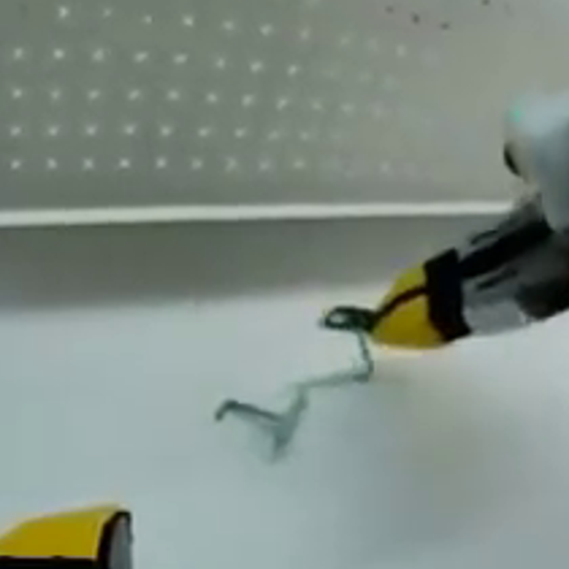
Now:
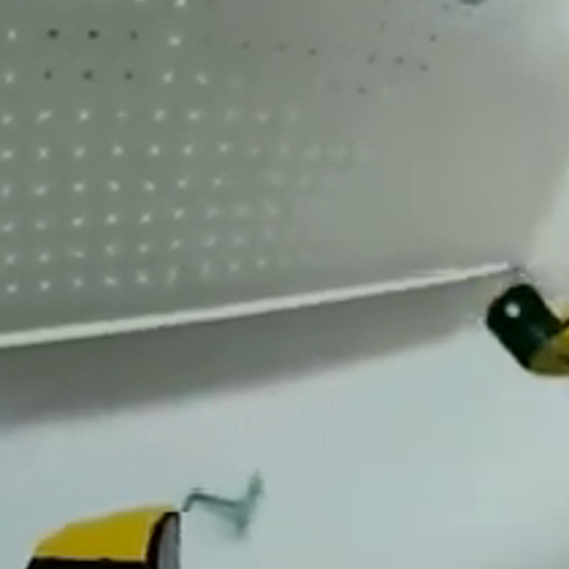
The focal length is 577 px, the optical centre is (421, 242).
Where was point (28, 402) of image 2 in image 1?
[52, 288]
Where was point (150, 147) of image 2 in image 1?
[223, 22]
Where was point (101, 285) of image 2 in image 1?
[148, 168]
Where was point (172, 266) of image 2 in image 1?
[229, 156]
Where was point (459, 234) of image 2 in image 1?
hidden
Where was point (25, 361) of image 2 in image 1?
[54, 245]
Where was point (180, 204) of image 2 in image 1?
[249, 89]
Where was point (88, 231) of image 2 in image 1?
[142, 106]
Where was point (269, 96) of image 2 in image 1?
out of view
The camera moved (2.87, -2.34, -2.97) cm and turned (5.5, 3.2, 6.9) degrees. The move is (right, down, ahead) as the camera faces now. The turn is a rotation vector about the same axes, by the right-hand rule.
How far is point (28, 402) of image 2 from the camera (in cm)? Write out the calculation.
Same point in image 1: (52, 288)
Lens distortion: too large to triangulate
Depth by eye ≈ 31.5 cm
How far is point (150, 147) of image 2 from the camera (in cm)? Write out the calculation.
Same point in image 1: (223, 22)
Lens distortion: too large to triangulate
Depth by eye ≈ 34.9 cm
